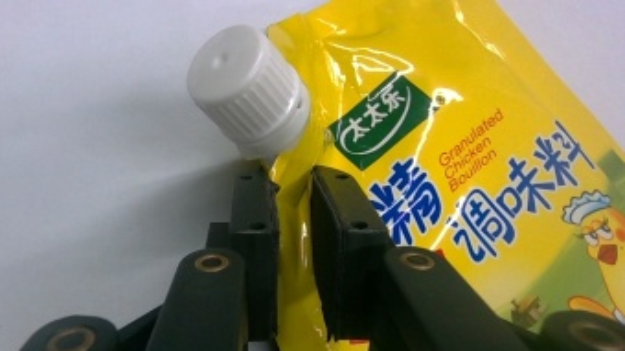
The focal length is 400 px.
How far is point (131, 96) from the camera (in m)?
0.111
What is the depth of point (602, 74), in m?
0.179
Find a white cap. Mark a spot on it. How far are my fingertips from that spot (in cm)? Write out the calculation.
Where the fingertips would meet: at (282, 203), depth ≈ 10.8 cm
White cap: at (247, 87), depth ≈ 8.7 cm
Forward = object depth - fingertip depth = 8.7 - 10.8 = -2.1 cm
Right of the fingertips ≈ -0.9 cm
Down from the fingertips ≈ -2.5 cm
Distance = √(forward² + right² + down²) = √((-2.1)² + (-0.9)² + (-2.5)²) = 3.4 cm
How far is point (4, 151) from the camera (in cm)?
9.8
